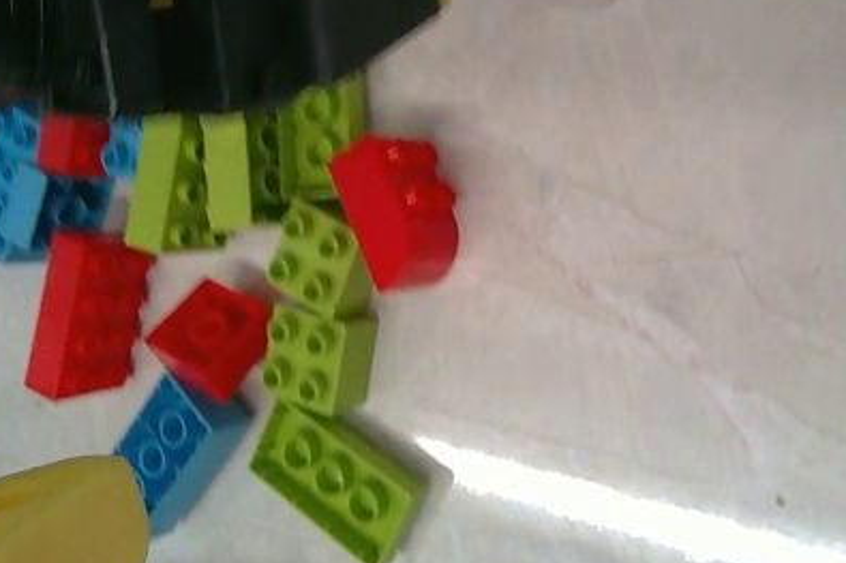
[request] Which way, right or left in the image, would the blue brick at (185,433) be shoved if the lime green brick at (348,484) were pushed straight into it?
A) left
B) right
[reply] A
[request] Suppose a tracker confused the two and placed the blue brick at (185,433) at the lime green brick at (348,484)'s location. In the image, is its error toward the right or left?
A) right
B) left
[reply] A
